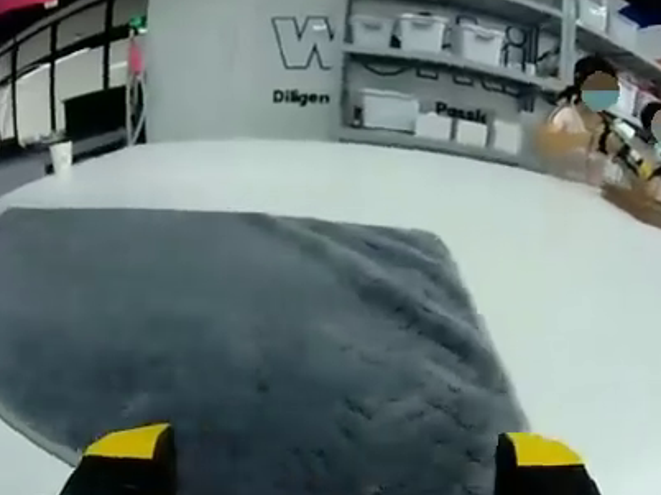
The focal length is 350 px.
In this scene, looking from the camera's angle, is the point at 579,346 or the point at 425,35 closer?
the point at 579,346

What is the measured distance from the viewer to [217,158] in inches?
31.08

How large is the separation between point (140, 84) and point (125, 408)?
2969 mm

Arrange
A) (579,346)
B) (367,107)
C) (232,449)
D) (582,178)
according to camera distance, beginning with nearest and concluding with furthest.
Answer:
(232,449) < (579,346) < (582,178) < (367,107)

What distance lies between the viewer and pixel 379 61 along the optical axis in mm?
2454

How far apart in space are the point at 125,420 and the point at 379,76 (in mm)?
2818

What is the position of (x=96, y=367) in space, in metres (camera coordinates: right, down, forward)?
(-0.138, 0.068, 0.162)

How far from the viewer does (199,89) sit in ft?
8.655

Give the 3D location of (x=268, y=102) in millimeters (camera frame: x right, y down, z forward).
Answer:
(-500, -1203, 2668)

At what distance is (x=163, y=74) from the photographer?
2.567 metres

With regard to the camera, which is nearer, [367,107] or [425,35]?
[425,35]

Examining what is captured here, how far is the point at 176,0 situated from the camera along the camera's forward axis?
2.259 m

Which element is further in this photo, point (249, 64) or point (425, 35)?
point (249, 64)

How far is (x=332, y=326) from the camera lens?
0.218 metres

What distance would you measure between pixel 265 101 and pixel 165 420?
2.875m

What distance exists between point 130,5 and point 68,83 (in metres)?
1.286

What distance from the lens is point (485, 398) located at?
16.1cm

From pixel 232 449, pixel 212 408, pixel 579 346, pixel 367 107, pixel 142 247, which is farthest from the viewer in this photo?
pixel 367 107

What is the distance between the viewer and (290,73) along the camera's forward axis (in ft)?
8.390

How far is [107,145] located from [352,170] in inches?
104.45

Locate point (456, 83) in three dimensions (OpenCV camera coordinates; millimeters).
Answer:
(1005, -1338, 2449)

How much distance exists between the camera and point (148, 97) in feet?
8.641

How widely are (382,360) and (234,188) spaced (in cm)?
40.8
